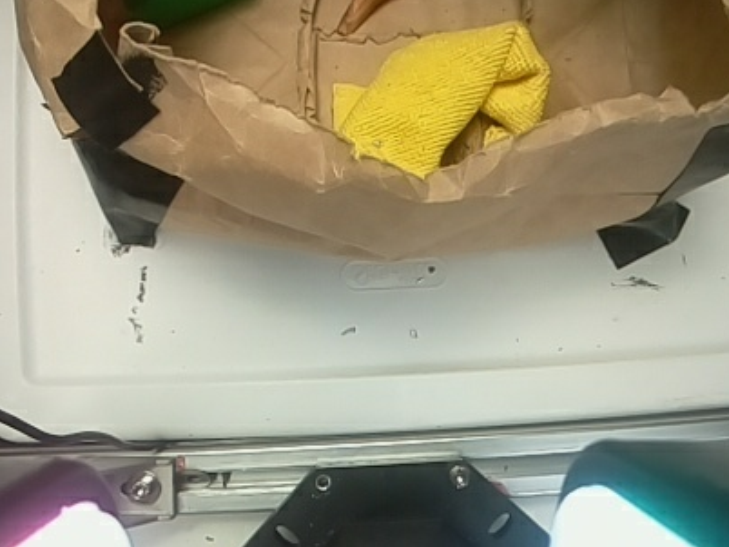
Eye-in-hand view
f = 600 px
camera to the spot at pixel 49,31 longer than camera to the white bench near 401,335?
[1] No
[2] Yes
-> [1] No
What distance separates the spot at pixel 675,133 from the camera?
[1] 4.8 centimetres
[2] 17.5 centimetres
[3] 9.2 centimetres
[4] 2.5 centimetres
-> [2] 17.5 centimetres
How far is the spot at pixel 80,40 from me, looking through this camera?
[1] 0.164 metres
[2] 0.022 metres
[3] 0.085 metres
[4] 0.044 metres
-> [1] 0.164 metres
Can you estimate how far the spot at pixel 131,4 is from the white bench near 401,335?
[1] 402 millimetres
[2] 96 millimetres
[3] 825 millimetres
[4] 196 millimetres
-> [4] 196 millimetres
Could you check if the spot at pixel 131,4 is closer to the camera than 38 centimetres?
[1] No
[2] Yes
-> [2] Yes
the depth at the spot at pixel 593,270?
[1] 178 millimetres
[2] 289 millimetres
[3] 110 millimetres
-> [2] 289 millimetres
